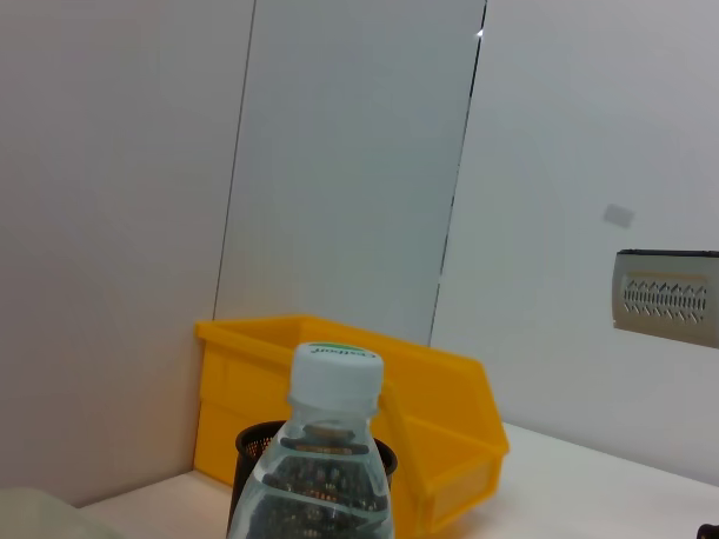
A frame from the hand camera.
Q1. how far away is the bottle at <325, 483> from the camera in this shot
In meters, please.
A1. around 0.230 m

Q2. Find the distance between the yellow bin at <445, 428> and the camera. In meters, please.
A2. around 0.578 m

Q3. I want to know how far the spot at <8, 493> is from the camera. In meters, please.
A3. around 0.364 m

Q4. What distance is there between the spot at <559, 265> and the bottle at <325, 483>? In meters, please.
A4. around 0.657 m

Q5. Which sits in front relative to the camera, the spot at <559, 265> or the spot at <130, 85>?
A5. the spot at <130, 85>

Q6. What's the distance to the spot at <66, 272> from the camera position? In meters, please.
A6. around 0.446 m

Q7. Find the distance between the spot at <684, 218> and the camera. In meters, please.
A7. around 0.769 m

